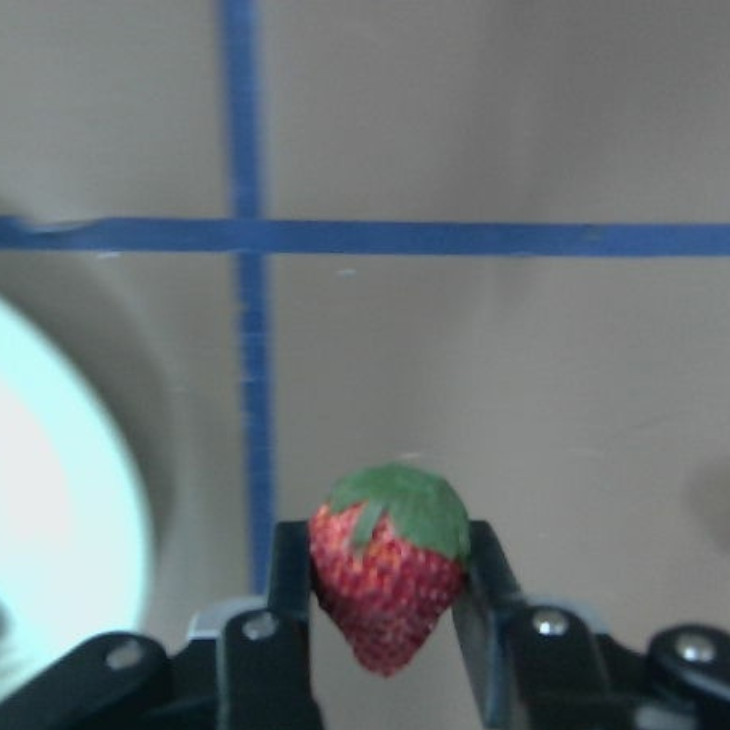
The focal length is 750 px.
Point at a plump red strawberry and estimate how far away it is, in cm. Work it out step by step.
Position in the image: (390, 527)
Endpoints: (336, 622), (441, 479)
Apparent size = sqrt((441 - 336)**2 + (622 - 479)**2) = 177 px
Real size ~ 3.3 cm
Depth = focal length * real size / apparent size = 750 * 3.3 / 177 = 14.0 cm
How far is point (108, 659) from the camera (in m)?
0.103
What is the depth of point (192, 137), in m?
0.204
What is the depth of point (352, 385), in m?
0.239
